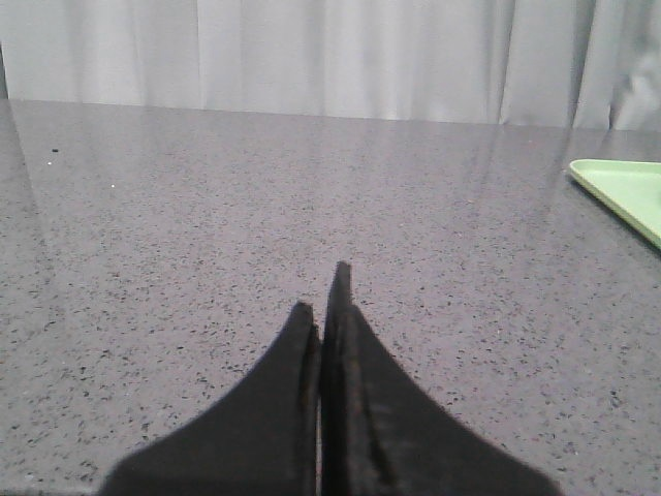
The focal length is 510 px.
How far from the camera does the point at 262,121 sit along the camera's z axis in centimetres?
71.0

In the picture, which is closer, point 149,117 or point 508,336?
point 508,336

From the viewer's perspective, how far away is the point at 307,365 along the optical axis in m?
0.10

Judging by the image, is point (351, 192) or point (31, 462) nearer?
point (31, 462)

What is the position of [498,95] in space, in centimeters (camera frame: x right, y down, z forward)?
(24.4, -18.9, 74.5)

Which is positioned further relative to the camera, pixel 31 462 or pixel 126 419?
pixel 126 419

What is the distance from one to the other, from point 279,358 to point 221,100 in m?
0.71

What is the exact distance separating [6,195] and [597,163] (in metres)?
0.56

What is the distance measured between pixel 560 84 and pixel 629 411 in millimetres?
616

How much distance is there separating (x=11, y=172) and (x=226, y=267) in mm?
280

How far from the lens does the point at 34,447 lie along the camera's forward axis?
19.0 cm

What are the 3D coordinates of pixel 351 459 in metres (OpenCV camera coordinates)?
(0.003, 0.032, 0.070)

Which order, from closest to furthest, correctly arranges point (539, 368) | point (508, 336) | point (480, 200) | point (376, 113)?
point (539, 368), point (508, 336), point (480, 200), point (376, 113)

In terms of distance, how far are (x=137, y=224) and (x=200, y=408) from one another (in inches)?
7.98

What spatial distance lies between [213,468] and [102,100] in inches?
31.53

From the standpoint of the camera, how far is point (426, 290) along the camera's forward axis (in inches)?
12.05

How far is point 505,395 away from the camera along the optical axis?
227 mm

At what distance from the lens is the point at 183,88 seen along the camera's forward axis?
74.6 cm

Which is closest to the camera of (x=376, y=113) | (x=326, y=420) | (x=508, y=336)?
(x=326, y=420)

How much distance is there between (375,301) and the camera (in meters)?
0.29

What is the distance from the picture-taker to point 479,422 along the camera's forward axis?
21.2 cm

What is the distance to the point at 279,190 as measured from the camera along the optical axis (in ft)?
1.50

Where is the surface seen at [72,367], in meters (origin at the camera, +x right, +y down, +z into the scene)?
(-0.117, 0.064, 0.231)
